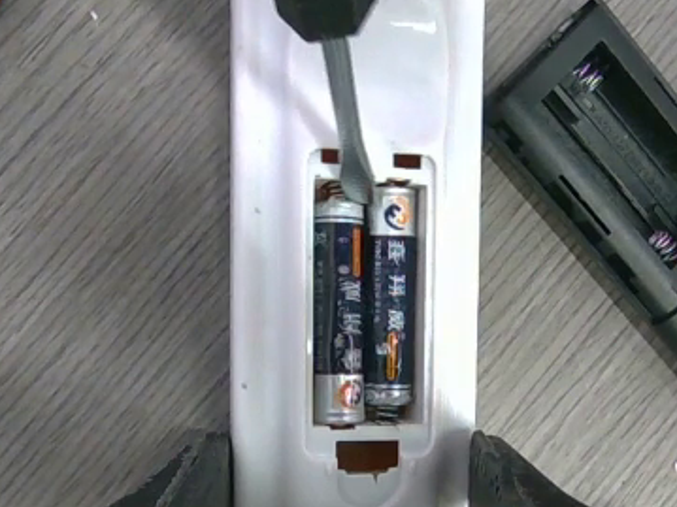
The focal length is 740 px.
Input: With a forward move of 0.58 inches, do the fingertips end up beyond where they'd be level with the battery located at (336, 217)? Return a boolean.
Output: false
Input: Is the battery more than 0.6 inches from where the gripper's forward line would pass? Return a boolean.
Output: true
